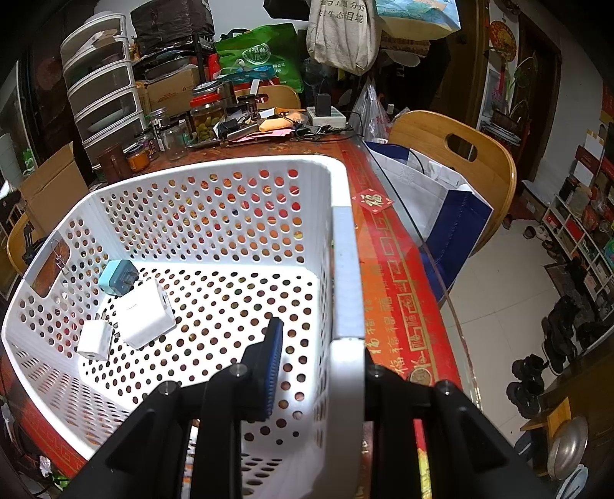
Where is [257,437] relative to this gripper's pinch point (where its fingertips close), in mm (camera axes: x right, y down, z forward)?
(-37, 94, 11)

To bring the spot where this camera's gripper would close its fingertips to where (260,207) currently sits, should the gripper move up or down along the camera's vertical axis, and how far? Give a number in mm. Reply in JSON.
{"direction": "up", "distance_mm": 84}

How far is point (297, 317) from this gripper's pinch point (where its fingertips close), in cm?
8.0

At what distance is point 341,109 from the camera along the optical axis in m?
0.82

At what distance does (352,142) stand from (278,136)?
181 mm

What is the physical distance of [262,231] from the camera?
0.21 meters

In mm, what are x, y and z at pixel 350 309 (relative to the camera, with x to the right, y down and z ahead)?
(16, 16, 82)

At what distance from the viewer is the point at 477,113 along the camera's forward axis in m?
1.23

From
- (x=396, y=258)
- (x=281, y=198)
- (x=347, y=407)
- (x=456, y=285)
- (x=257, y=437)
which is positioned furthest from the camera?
(x=456, y=285)

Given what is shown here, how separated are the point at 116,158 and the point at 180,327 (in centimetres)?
57.2

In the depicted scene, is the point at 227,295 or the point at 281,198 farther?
the point at 227,295

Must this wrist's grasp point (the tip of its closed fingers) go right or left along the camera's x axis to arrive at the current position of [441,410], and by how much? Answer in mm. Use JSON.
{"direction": "right", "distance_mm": 45}

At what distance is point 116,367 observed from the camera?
16.8cm

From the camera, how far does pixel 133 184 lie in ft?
0.60

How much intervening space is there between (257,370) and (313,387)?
10.1 cm

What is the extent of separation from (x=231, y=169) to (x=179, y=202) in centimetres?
6.6

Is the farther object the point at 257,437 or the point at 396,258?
the point at 396,258

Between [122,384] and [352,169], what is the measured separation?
47.8cm

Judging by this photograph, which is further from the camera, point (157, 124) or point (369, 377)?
point (157, 124)

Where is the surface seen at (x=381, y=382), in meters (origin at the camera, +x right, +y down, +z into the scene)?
(0.028, 0.043, 0.075)

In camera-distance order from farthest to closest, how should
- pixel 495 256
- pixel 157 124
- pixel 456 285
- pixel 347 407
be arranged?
pixel 495 256 → pixel 456 285 → pixel 157 124 → pixel 347 407

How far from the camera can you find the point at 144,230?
221 millimetres

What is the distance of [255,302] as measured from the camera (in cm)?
21.8

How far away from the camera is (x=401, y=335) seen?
201mm

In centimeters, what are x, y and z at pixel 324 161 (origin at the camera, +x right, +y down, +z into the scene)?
(1.4, -7.1, 15.4)

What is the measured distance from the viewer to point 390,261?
0.855 feet

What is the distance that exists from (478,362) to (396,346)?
105.3cm
